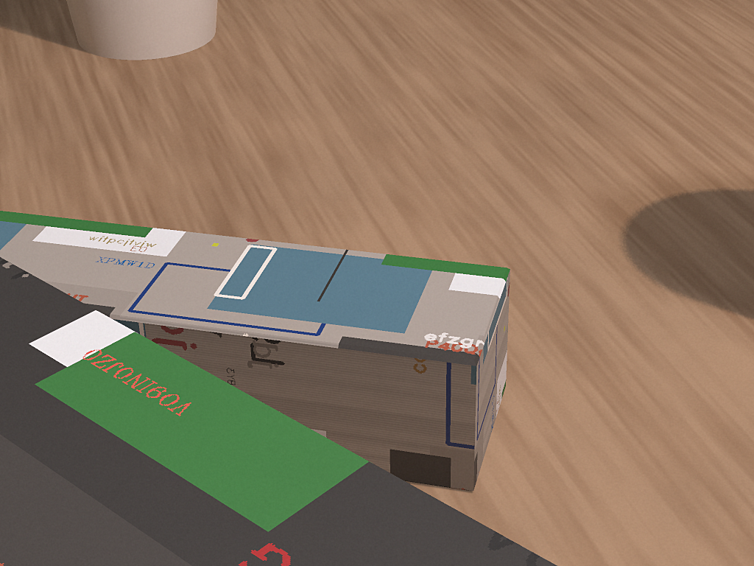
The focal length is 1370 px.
[request] which one is more distant point column 423, row 338 or point column 198, row 429
[reply] Point column 423, row 338, it's more distant.
[request] How much extra distance from the camera does point column 9, row 402 have compared with point column 294, row 553? A rough figure will do.
[reply] Close to 31 millimeters.
[request] Which sits closer to the camera, point column 158, row 274 or point column 379, row 42, in this frame?
[reply] Should be point column 158, row 274.
[request] How far from the camera would you say point column 82, row 296 is? A rough figure will do.
[reply] Maybe 339 millimeters.
[request] what is distance between point column 423, row 338 and point column 158, row 274
A rough figure will do.
[reply] About 73 millimeters, straight-line.
